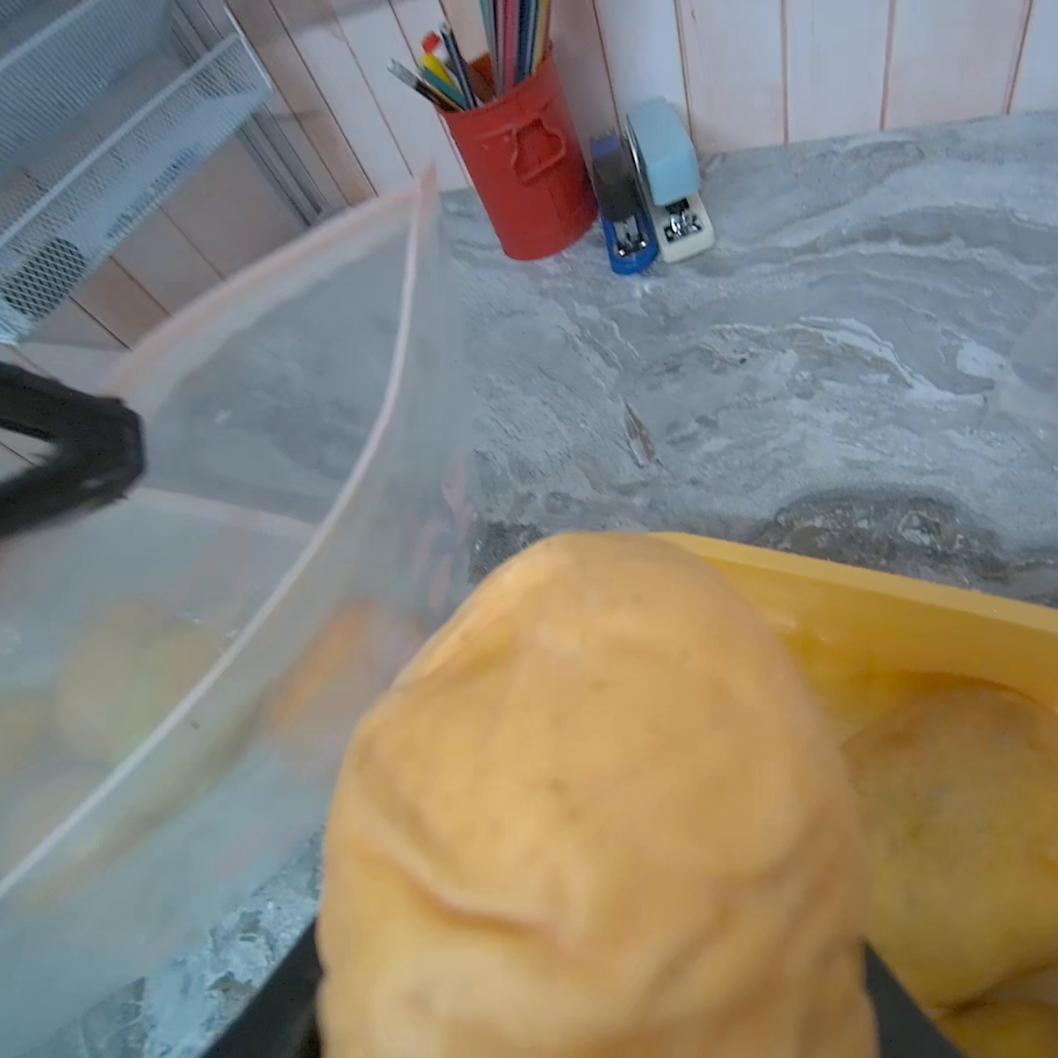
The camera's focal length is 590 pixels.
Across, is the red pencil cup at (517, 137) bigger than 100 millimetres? nope
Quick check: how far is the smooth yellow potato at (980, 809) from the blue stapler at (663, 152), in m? 0.402 metres
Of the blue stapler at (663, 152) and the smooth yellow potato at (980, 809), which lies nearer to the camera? the smooth yellow potato
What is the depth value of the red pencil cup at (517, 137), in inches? 17.0 inches
